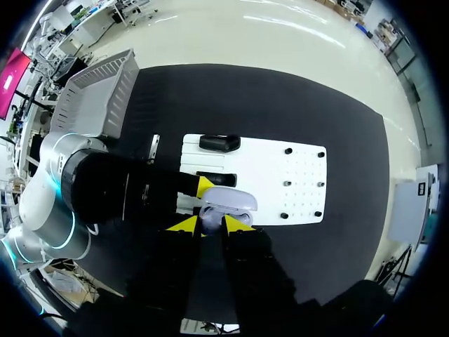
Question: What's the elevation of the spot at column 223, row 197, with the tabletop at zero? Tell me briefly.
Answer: It's 5.8 inches up.

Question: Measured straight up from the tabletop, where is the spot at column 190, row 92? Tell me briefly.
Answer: It's 0.0 inches up.

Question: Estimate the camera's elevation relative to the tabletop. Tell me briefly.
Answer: It's 10.4 inches up.

